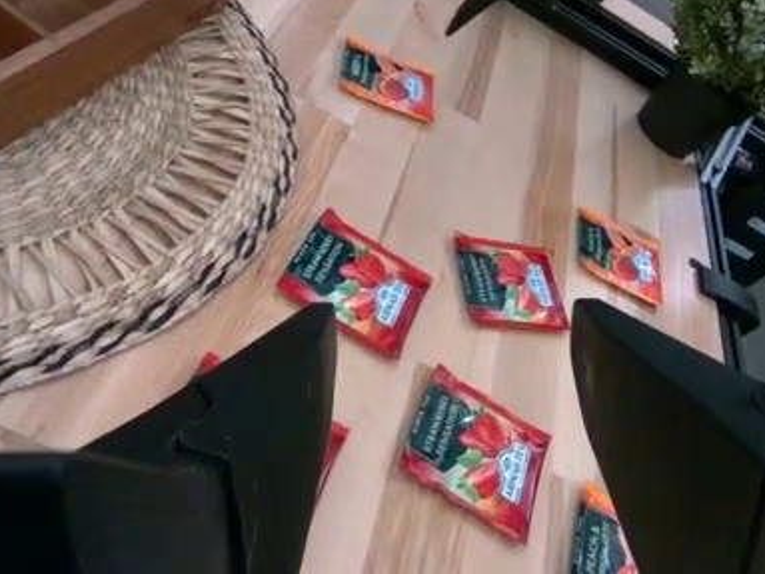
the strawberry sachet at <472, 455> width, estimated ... 76 mm
